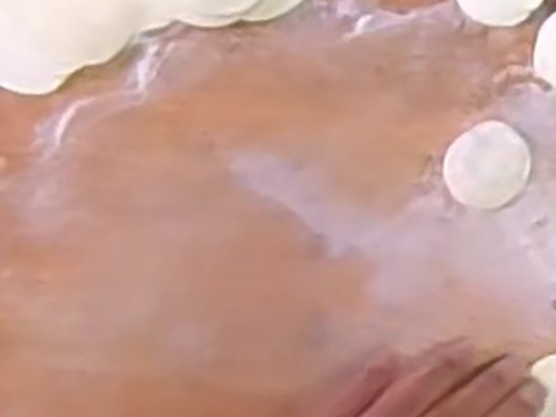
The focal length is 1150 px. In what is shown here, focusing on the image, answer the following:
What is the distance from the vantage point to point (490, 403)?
1.494 feet

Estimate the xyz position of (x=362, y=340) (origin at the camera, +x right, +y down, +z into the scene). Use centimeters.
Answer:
(3.7, 5.7, 49.9)

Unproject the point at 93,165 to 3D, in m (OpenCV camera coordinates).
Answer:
(-0.081, -0.019, 0.533)

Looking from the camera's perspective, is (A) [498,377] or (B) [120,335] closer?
(A) [498,377]

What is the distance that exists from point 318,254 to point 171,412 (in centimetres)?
9.4

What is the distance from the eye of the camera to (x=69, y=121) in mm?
539

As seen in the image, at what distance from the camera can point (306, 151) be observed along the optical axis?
0.51m

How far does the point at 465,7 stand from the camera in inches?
19.70

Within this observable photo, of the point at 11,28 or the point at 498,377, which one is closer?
the point at 498,377

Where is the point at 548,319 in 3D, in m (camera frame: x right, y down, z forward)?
(0.115, 0.048, 0.481)

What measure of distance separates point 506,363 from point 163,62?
0.667 ft

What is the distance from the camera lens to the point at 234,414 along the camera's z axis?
50.7 cm

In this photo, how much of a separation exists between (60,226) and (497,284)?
0.20 metres

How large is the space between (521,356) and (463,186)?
7.7cm

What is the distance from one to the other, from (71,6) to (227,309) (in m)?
0.15

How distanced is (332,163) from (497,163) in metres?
0.07

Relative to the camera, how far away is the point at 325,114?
51.2 cm

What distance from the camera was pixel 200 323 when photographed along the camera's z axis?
0.52 meters

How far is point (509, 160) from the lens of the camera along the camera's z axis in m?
0.48

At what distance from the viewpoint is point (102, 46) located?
534 mm

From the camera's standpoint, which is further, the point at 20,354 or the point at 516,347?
the point at 20,354
